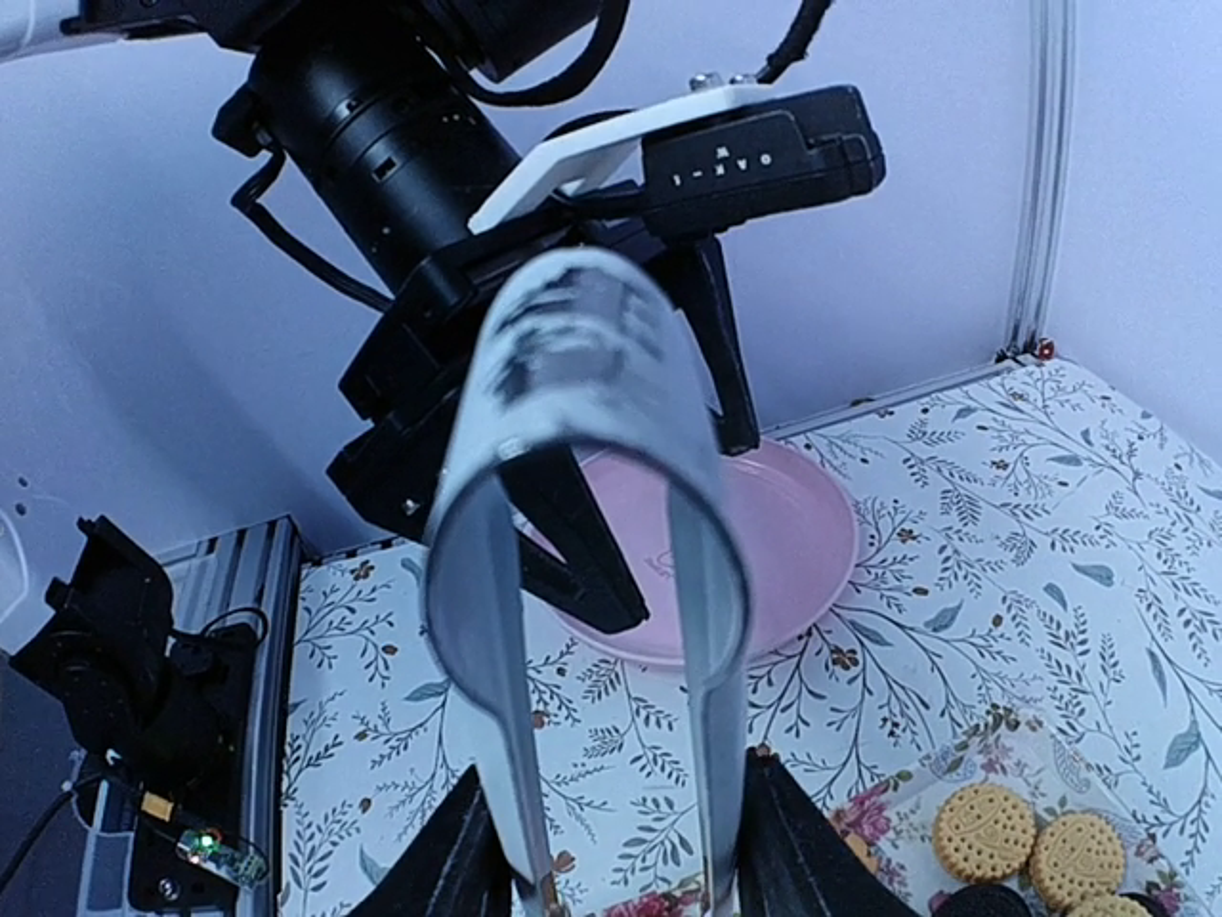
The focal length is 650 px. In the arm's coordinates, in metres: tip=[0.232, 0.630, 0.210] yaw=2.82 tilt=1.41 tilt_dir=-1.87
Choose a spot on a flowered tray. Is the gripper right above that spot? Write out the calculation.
Flowered tray: pixel (1012, 749)
Going straight down, the gripper lands: below the picture
Offset right in the picture ≈ 0.169 m
Offset up in the picture ≈ 0.079 m
Picture right, in the arm's axes = (cos(yaw), sin(yaw)) = (cos(2.82), sin(2.82)) = (-0.949, 0.316)
Picture up, in the arm's axes = (-sin(yaw), cos(yaw)) = (-0.316, -0.949)
Move = offset right × picture right + offset up × picture up = 0.169 × (-0.949, 0.316) + 0.079 × (-0.316, -0.949) = (-0.185, -0.022) m
Target = tip + move = (0.232, 0.630) + (-0.185, -0.022) = (0.047, 0.608) m
Length of the move = √((-0.185)² + (-0.022)²) = 0.186 m
Lined up (within 0.02 m)? 0.186 ≥ 0.02, so no
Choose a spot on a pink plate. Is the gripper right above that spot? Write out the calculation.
Pink plate: pixel (795, 524)
Going straight down, the gripper lands: below the picture
Offset right in the picture ≈ 0.090 m
Offset up in the picture ≈ 0.255 m
Picture right, in the arm's axes = (cos(yaw), sin(yaw)) = (cos(2.82), sin(2.82)) = (-0.949, 0.316)
Picture up, in the arm's axes = (-sin(yaw), cos(yaw)) = (-0.316, -0.949)
Move = offset right × picture right + offset up × picture up = 0.090 × (-0.949, 0.316) + 0.255 × (-0.316, -0.949) = (-0.166, -0.214) m
Target = tip + move = (0.232, 0.630) + (-0.166, -0.214) = (0.066, 0.416) m
Length of the move = √((-0.166)² + (-0.214)²) = 0.271 m
Lined up (within 0.02 m)? 0.271 ≥ 0.02, so no
